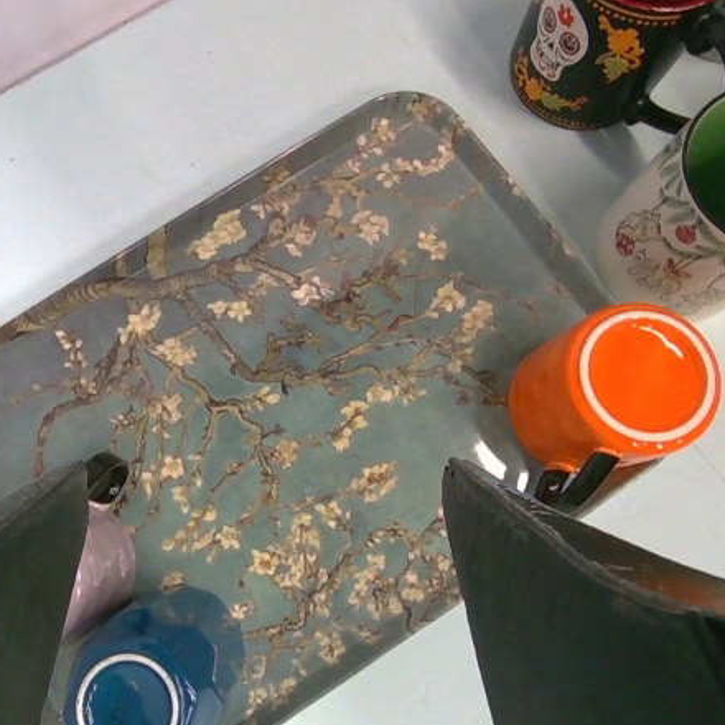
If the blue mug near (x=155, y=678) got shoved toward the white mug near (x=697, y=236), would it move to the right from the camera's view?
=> yes
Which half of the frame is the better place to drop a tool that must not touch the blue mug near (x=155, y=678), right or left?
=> right
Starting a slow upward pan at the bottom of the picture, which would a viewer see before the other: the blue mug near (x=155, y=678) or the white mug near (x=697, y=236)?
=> the blue mug
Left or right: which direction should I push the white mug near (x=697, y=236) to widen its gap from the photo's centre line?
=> right
